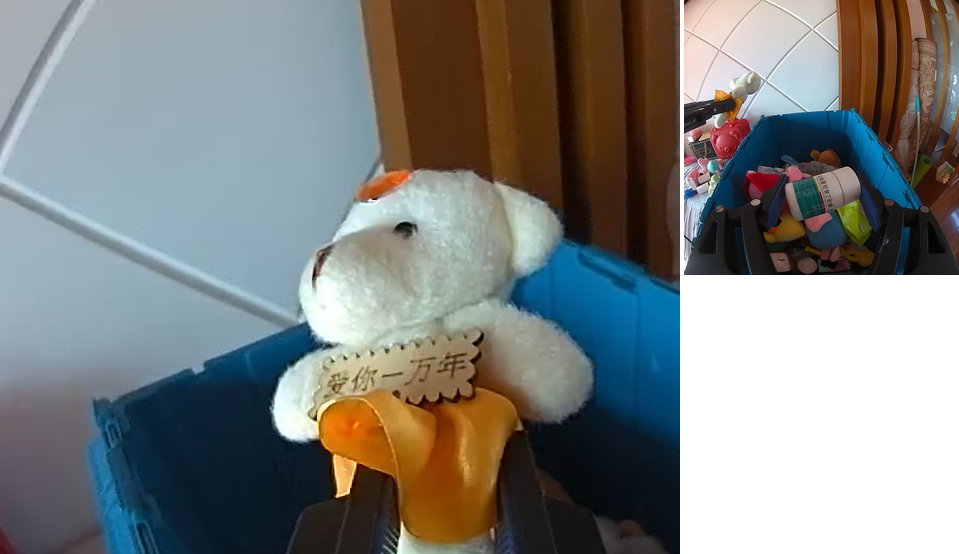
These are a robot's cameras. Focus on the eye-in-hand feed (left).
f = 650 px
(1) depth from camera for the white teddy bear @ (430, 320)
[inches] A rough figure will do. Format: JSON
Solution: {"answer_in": 5}
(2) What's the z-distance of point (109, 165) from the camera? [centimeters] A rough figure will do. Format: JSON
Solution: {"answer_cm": 66}
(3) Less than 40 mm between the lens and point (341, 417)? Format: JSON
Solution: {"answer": false}
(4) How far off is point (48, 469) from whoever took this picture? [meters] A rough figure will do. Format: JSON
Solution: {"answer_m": 0.71}
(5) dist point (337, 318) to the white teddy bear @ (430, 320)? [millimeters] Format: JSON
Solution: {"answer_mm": 18}
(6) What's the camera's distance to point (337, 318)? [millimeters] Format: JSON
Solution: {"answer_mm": 126}
